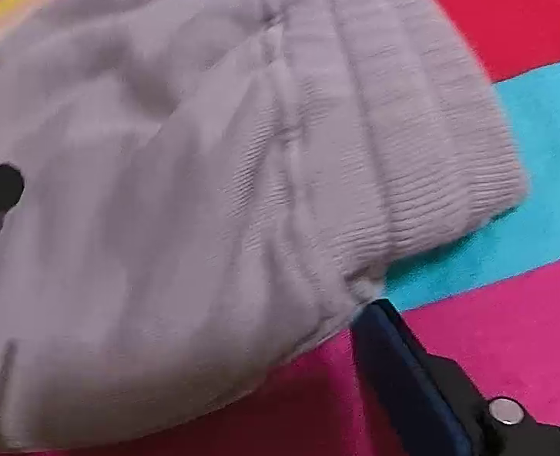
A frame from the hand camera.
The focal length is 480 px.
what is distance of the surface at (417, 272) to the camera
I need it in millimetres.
It's about 128 millimetres away.
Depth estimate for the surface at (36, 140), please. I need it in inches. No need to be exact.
It's about 8 inches away.
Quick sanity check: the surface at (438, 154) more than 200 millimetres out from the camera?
No.
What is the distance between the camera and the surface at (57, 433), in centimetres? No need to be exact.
13 centimetres.
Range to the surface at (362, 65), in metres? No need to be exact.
Estimated at 0.14 metres.
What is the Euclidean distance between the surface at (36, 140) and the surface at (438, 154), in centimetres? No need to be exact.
Just about 17 centimetres.
